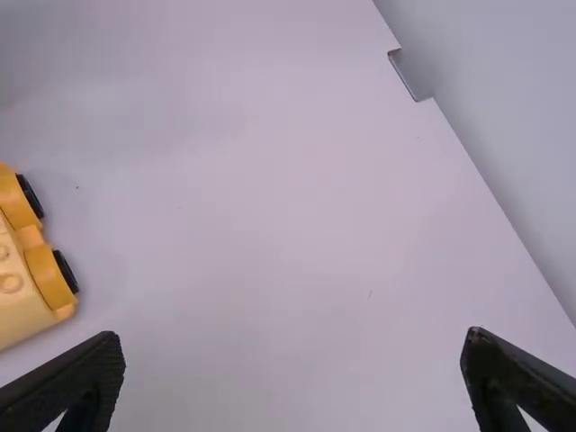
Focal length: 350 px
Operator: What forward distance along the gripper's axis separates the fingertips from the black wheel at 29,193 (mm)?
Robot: Approximately 108 mm
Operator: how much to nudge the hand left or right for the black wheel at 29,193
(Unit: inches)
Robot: Left: 5.7 in
